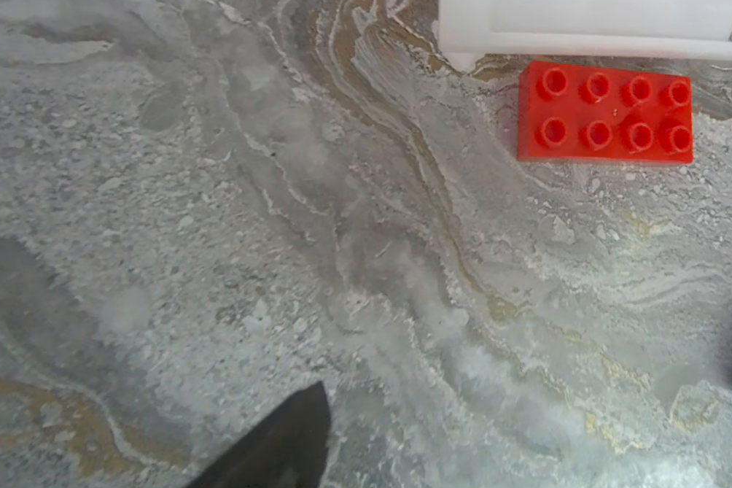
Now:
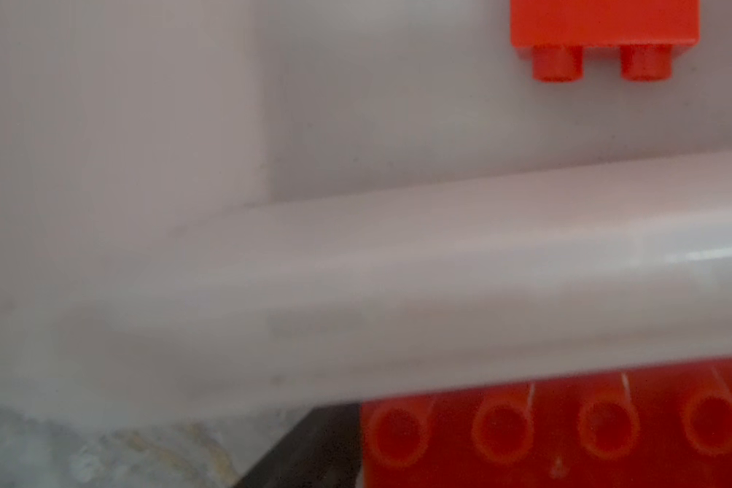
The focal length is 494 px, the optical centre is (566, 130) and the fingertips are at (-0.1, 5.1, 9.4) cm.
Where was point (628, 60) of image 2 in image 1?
out of view
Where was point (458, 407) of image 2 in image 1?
[582, 74]
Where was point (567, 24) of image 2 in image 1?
out of view
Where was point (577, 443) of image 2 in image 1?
[627, 98]
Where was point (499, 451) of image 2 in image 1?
[597, 94]
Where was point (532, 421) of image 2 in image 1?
[610, 85]
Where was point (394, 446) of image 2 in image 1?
[554, 86]
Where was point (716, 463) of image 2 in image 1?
[680, 110]
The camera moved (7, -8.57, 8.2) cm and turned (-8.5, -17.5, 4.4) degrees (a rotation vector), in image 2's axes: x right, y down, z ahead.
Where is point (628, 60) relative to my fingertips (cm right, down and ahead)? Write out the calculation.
Same point in image 1: out of view, so can't triangulate
Depth ~ 8.7 cm
Right of the camera = (x - centre x) * depth / focal length = (628 - 566) * 8.7 / 494 = 1.1 cm
Down from the camera = (y - centre y) * depth / focal length = (60 - 130) * 8.7 / 494 = -1.2 cm
Offset = (right, down, depth) - fingertips = (1.1, -1.2, 8.7) - (-0.1, 5.1, 9.4) = (1.2, -6.3, -0.7) cm
Would the fingertips close on that exact spot? no
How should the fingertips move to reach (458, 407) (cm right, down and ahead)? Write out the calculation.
Same point in image 1: (582, 74)
Lens distortion: small
With the camera's turn undone = (582, 74) rotated by (8.5, 17.5, -4.4) degrees = (735, -16)
Shift in y = -16 - 407 = -423 px
Pixels from centre = -16 - 130 = -146 px
Depth = (focal length * move down - pixels from centre * move ahead) / shift = (494 * (-8.57) - (-146) * 8.2) / (-423) = (-4233.58 - (-1197.2)) / (-423) = -3036.38 / (-423) = 7.2 cm
Right of the camera ~ -1.6 cm
Down from the camera ~ 3.8 cm
Offset = (right, down, depth) - fingertips = (-1.6, 3.8, 7.2) - (-0.1, 5.1, 9.4) = (-1.5, -1.3, -2.2) cm
Would the fingertips close on that exact spot? no
